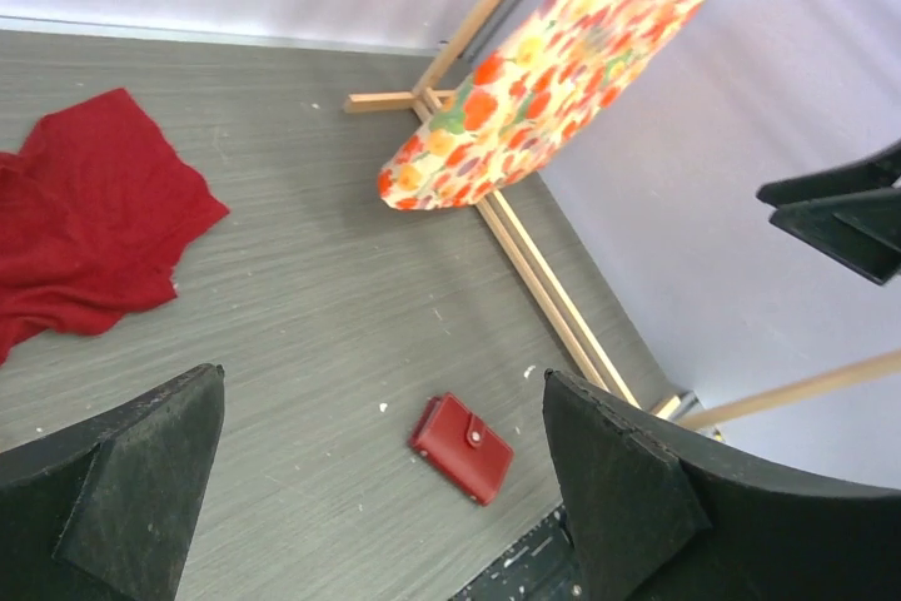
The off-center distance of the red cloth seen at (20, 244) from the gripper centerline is 11.9 inches to the left.
